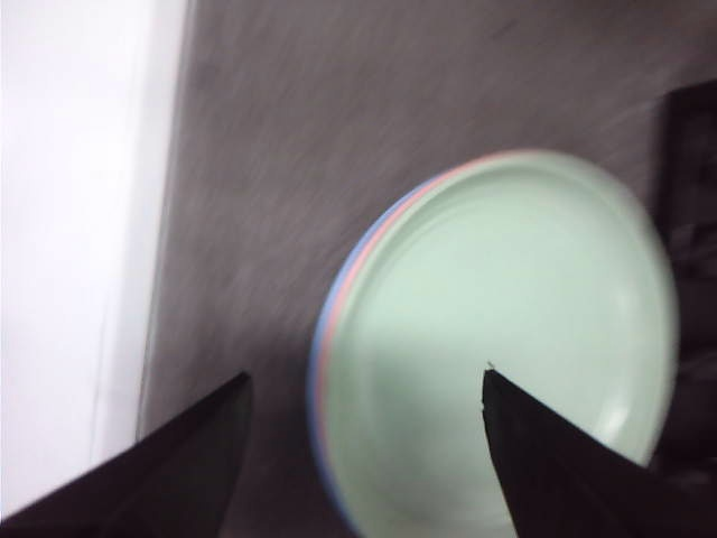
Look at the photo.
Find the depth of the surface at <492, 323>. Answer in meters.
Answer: 0.279 meters
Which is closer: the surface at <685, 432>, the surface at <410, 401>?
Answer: the surface at <410, 401>
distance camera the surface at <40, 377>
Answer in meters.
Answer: 0.193 meters
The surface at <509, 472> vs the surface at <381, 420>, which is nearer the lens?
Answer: the surface at <509, 472>
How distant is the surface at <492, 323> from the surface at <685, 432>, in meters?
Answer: 0.161 meters
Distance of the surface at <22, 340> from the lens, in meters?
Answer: 0.190 meters
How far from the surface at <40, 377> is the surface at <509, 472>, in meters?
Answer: 0.178 meters
